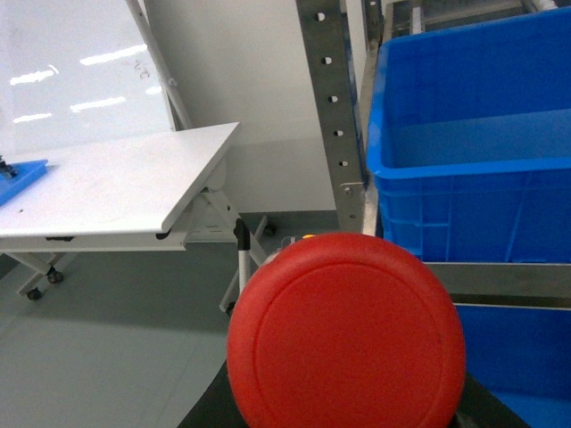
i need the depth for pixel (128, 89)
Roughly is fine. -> 120 cm
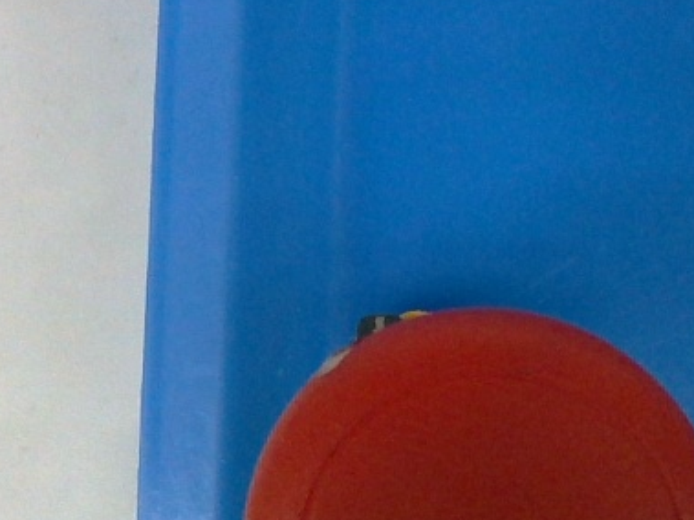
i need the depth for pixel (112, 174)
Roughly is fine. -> 15 cm
